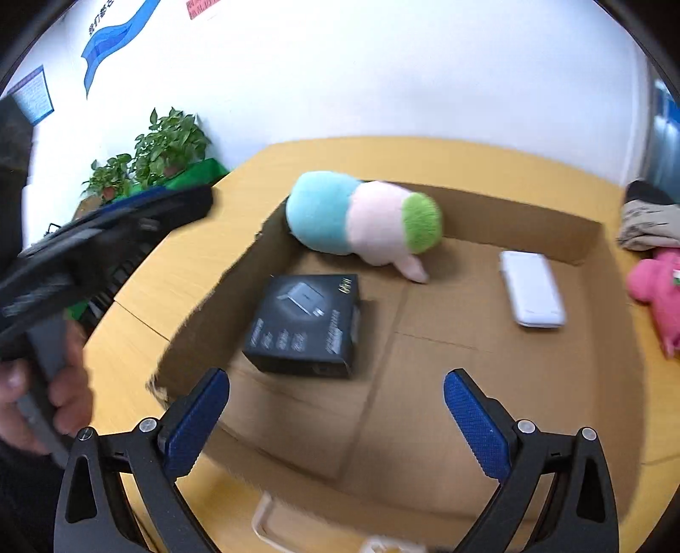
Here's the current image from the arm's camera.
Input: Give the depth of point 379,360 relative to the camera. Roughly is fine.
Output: About 10 inches
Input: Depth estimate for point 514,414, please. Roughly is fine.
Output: About 7 inches
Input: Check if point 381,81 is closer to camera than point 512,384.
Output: No
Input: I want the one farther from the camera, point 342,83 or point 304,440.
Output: Point 342,83
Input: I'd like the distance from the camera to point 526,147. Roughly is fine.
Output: About 21 inches
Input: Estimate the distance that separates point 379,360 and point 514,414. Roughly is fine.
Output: About 6 inches
